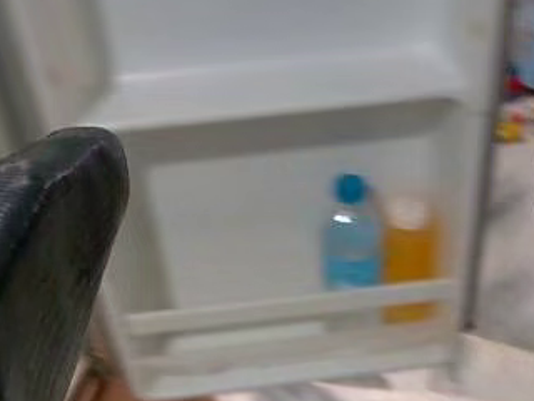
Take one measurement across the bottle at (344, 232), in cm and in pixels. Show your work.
True size ≈ 5.5 cm
Opposite edges: (324, 232), (381, 232)
Apparent size = 381 - 324 = 57 px
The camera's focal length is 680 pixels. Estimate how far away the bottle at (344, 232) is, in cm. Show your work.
Depth = focal length · true size / apparent size = 680 · 5.5 / 57 = 65.6 cm
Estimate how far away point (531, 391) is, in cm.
100.5
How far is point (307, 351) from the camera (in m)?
0.750
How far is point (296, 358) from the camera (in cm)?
75.3
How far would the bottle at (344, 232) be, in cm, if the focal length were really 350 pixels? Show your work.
Depth = focal length · true size / apparent size = 350 · 5.5 / 57 = 33.8 cm
